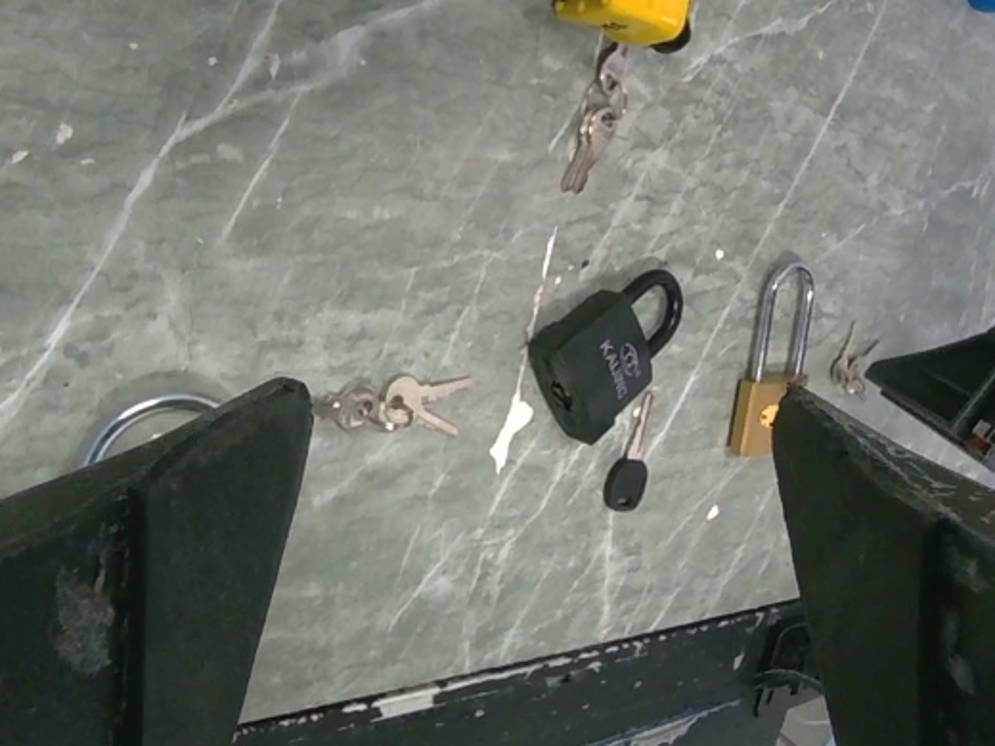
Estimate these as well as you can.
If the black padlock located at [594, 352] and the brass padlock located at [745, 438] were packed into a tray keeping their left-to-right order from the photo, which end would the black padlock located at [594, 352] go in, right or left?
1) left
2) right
1
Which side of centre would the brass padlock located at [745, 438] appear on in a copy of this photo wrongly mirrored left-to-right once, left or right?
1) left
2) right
1
